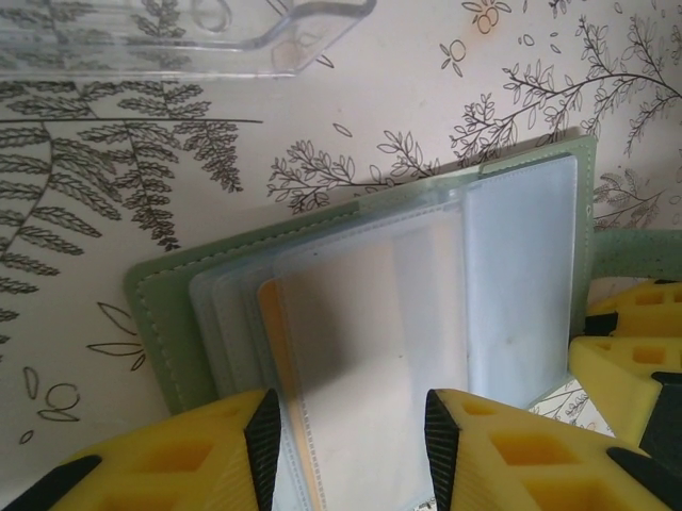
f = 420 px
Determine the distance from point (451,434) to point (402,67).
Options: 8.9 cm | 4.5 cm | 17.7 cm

8.9 cm

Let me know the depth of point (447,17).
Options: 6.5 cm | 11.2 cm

11.2 cm

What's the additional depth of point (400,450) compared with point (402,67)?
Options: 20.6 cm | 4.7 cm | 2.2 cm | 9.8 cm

2.2 cm

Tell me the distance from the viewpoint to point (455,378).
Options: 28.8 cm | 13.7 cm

13.7 cm

